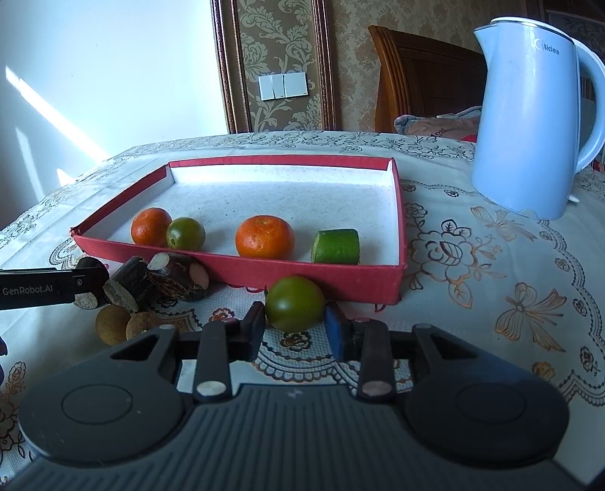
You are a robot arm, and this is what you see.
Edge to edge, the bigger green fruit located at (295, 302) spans 3.0 centimeters.
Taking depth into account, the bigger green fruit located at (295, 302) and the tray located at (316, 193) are 19.6 centimeters apart.
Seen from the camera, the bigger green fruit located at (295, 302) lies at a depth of 13.5 centimeters.
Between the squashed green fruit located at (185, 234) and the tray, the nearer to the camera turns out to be the squashed green fruit.
